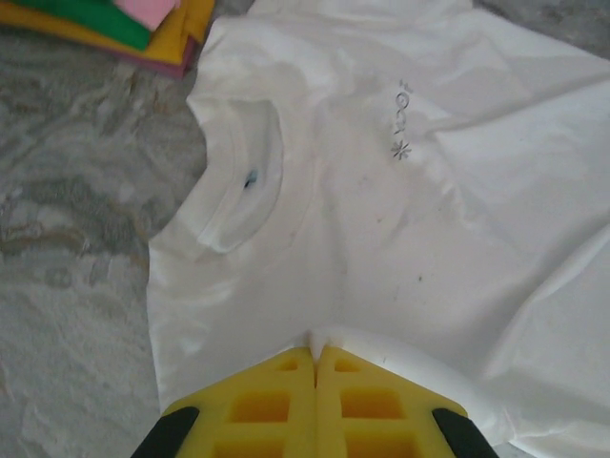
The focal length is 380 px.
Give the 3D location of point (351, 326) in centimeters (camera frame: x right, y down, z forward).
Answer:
(3.4, 7.8, 30.2)

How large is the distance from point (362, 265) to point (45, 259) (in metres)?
0.238

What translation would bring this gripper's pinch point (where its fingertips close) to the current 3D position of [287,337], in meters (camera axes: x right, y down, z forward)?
(-0.019, 0.048, 0.196)

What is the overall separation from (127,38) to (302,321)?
0.820ft

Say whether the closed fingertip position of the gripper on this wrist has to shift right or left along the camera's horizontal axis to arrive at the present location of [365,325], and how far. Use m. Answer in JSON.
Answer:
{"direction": "right", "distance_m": 0.044}

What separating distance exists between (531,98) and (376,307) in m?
0.294

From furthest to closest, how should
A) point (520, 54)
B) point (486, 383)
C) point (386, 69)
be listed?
1. point (520, 54)
2. point (386, 69)
3. point (486, 383)

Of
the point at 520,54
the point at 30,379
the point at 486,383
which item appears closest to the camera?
the point at 30,379

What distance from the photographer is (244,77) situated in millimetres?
326

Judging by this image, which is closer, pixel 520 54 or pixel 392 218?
pixel 392 218

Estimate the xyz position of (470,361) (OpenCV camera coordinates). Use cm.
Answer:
(13.8, 11.3, 31.9)

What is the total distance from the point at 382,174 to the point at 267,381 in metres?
0.287

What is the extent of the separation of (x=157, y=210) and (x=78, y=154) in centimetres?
7.3

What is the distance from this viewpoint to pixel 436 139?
1.184ft

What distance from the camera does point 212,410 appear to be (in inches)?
2.46

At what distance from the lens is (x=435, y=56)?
38.4 centimetres

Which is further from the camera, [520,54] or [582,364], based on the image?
[520,54]

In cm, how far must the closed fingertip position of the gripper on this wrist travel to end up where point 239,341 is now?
20.1

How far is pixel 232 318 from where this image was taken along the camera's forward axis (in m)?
0.283

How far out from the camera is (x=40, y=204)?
0.882 feet

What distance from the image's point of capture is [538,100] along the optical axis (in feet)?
1.330

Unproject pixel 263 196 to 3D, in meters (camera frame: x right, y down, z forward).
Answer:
(-0.038, -0.028, 0.309)

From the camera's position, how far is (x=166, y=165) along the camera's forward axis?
0.972ft

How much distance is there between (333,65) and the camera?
0.352 metres

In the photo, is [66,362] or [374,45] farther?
[374,45]

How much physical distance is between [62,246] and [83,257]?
0.016 m

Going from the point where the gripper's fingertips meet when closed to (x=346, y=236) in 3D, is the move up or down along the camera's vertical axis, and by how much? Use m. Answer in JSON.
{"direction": "up", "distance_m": 0.029}
